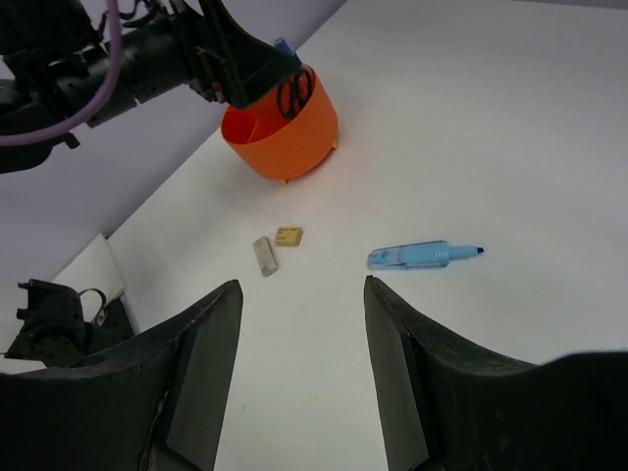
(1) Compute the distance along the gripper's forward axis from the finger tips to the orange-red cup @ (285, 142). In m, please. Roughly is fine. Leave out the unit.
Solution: 0.31
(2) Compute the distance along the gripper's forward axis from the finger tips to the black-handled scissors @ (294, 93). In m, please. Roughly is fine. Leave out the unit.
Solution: 0.36
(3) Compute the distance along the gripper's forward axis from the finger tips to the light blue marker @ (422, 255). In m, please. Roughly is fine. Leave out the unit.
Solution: 0.15
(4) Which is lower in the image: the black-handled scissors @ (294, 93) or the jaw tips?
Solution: The jaw tips
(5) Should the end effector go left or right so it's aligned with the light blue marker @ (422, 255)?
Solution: right
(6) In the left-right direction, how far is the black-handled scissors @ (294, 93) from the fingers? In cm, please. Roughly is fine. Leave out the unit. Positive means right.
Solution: -2
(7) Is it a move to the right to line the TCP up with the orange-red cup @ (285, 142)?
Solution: No
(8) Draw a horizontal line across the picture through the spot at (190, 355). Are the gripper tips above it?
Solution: Yes
